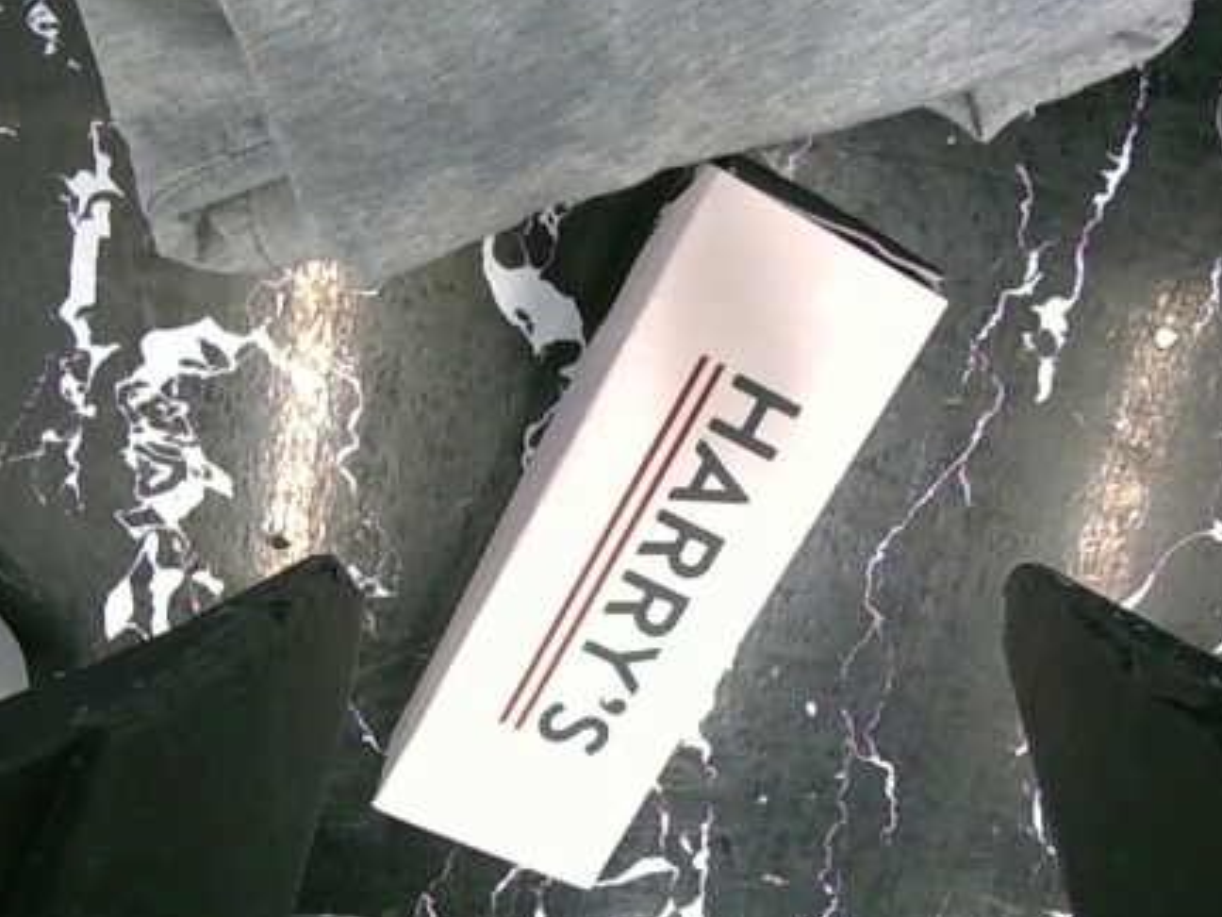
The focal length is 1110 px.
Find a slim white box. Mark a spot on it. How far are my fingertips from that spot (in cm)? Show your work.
Where the fingertips would meet: pixel (688, 592), depth ~ 14.9 cm
Slim white box: pixel (759, 341), depth ~ 23.1 cm
Forward = object depth - fingertip depth = 23.1 - 14.9 = 8.2 cm
Right of the fingertips ~ 1.4 cm
Down from the fingertips ~ -4.2 cm
Total distance = sqrt(forward**2 + right**2 + down**2) = sqrt(8.2**2 + 1.4**2 + (-4.2)**2) = 9.3 cm
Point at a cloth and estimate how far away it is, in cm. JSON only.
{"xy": [405, 7], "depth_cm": 21.5}
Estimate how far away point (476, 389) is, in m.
0.26
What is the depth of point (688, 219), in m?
0.23
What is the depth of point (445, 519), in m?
0.27
